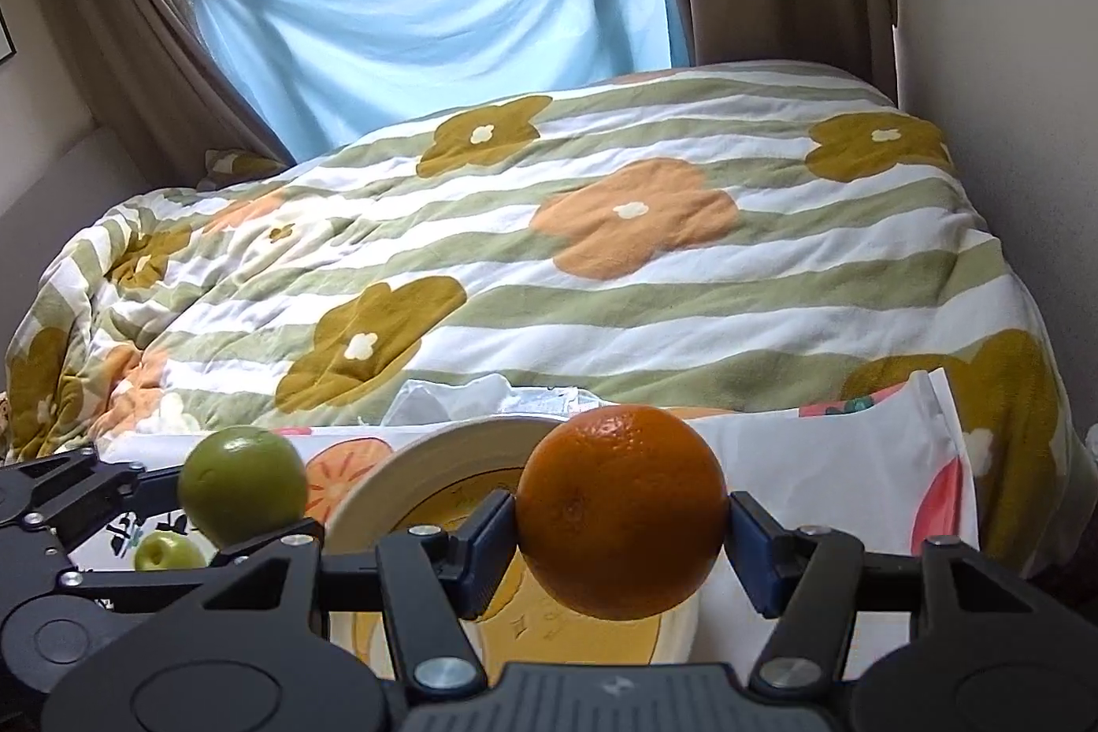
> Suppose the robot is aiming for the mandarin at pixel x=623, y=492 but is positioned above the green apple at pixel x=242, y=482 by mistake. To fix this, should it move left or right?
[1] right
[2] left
1
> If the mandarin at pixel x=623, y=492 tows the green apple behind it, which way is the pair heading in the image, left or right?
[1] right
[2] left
1
